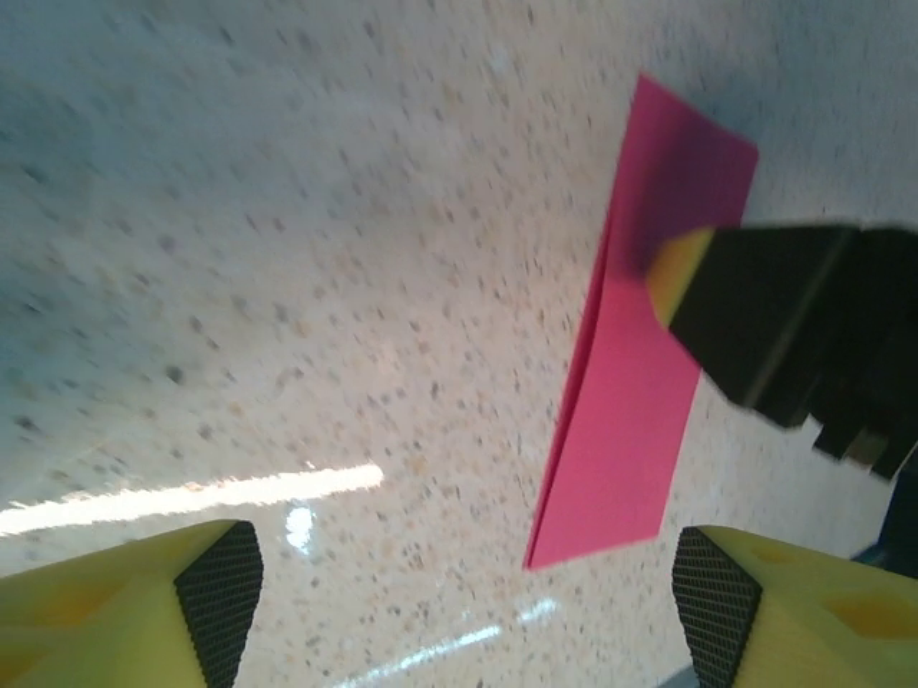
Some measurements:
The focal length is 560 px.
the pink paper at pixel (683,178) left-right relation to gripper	right
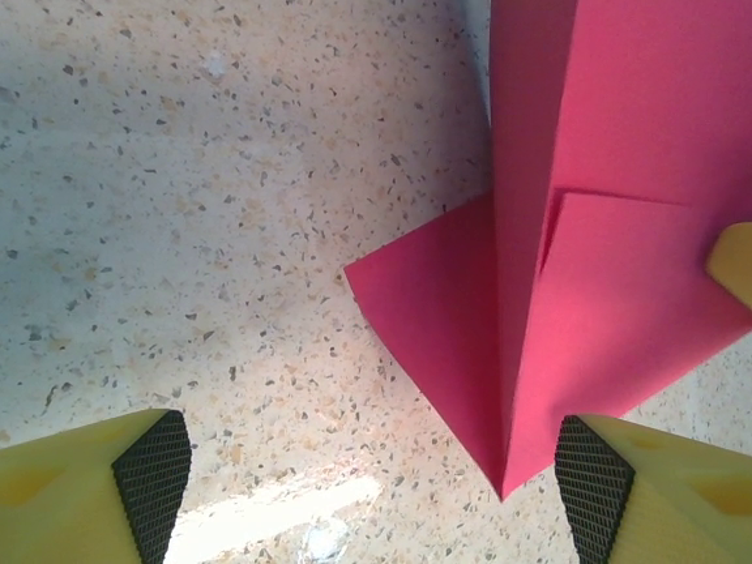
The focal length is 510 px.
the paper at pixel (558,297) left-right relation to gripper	right
